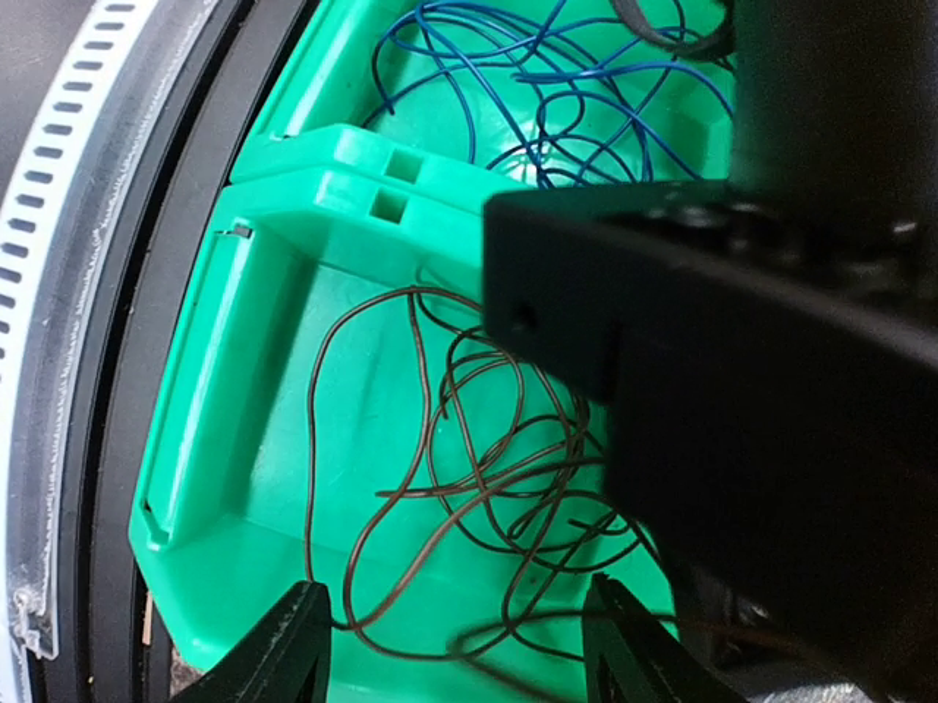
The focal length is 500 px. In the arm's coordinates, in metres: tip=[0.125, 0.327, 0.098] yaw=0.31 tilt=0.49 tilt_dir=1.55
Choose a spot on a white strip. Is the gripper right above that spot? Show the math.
White strip: pixel (63, 125)
Spot straight below the gripper: (419, 501)
Error right in the picture ≈ -0.155 m
Error up in the picture ≈ 0.152 m
Picture right, in the arm's axes = (cos(yaw), sin(yaw)) = (cos(0.31), sin(0.31)) = (0.952, 0.305)
Picture up, in the arm's axes = (-sin(yaw), cos(yaw)) = (-0.305, 0.952)
Move = error right × picture right + error up × picture up = -0.155 × (0.952, 0.305) + 0.152 × (-0.305, 0.952) = (-0.194, 0.097) m
Goal = tip + move = (0.125, 0.327) + (-0.194, 0.097) = (-0.069, 0.424) m
Distance to move = √((-0.194)² + 0.097²) = 0.217 m
Lined up (within 0.02 m)? 0.217 ≥ 0.02, so no
